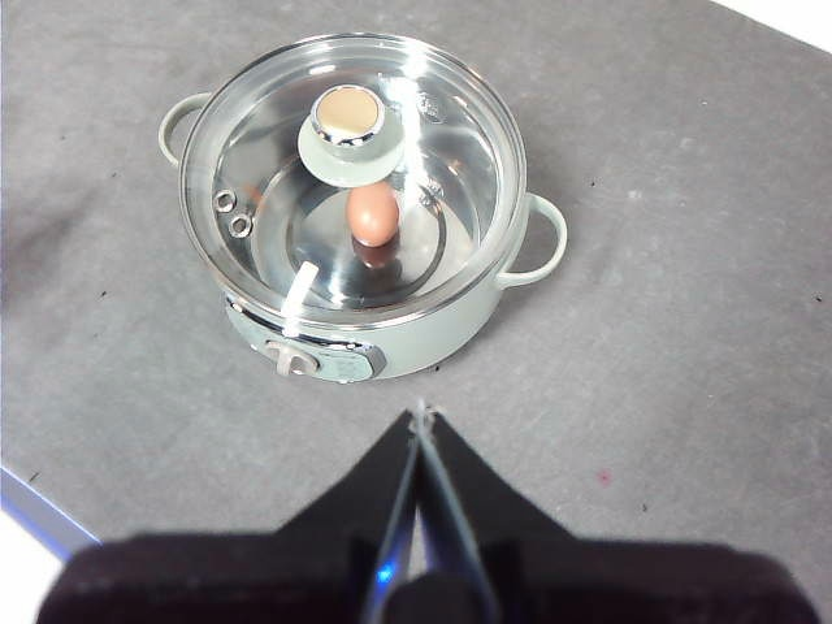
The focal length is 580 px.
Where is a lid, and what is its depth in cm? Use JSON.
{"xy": [281, 129], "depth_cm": 45.7}
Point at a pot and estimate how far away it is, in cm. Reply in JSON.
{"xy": [488, 306], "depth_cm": 43.5}
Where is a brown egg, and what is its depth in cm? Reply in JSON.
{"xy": [373, 213], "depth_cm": 44.6}
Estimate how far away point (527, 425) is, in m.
0.479
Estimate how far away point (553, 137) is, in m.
0.579
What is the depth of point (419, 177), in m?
0.502
